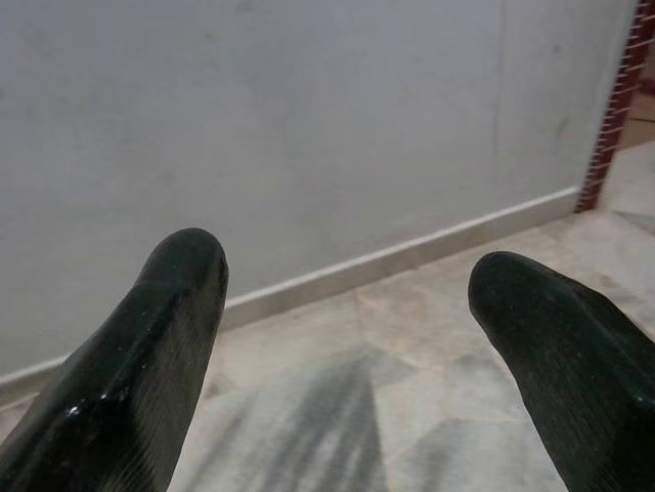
### Looking at this photo, would you say the spot at pixel (573, 193) is nearer to the camera than the spot at pixel (25, 324)? Answer yes or no.
no

### depth of the spot at pixel (302, 162)
Answer in a sentence.
The depth at the spot at pixel (302, 162) is 84.0 centimetres.

### What's the distance from my viewpoint to the spot at pixel (498, 129)? Answer in a sentence.
In camera coordinates, the spot at pixel (498, 129) has a depth of 92.1 centimetres.

### Please compute the straight-line distance between the spot at pixel (631, 298) and the spot at pixel (455, 365). Answer in a sentence.
The spot at pixel (631, 298) and the spot at pixel (455, 365) are 42.5 centimetres apart.

### What's the depth of the spot at pixel (494, 71) in this frame? Answer in a sentence.
The depth of the spot at pixel (494, 71) is 84.4 centimetres.

